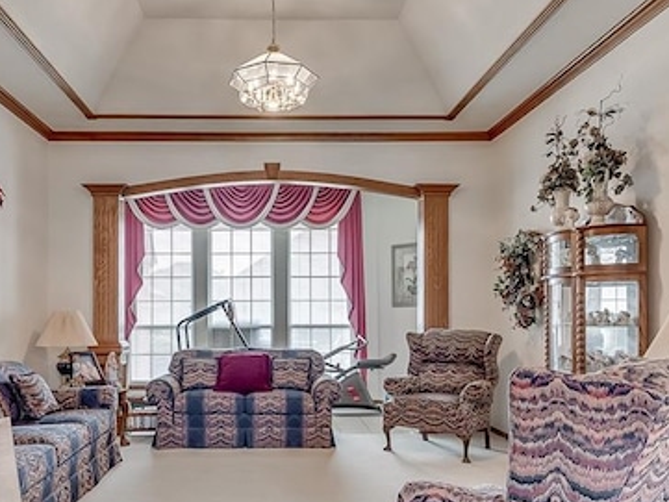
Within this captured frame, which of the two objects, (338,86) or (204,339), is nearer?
(338,86)

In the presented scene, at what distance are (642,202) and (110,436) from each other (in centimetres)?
409

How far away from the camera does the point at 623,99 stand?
15.6ft

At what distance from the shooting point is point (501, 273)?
6547 mm

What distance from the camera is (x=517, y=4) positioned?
464 centimetres

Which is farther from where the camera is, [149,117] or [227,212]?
[227,212]

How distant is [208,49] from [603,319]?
4005 millimetres

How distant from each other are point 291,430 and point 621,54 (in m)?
3.86

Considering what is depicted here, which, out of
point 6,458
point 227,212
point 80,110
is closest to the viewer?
point 6,458

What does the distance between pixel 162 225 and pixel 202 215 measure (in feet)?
1.76

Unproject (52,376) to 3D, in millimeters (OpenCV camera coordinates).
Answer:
(-2694, 1205, 6403)

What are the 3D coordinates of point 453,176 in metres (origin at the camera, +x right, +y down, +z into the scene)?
(1.19, -0.75, 7.29)

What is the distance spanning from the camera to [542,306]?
601cm

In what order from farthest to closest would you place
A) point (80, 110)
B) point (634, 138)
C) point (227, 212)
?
point (227, 212)
point (80, 110)
point (634, 138)

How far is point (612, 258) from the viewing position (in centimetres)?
448

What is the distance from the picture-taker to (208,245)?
8.87 metres

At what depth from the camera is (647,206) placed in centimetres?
445

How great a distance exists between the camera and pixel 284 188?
340 inches

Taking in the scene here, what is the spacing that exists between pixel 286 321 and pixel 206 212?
176cm

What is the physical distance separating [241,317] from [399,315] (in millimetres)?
2008

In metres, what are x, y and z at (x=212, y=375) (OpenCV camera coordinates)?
(-1.13, 1.14, 6.29)

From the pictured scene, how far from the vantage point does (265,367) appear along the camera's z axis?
6312 millimetres

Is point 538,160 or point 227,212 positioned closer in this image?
point 538,160
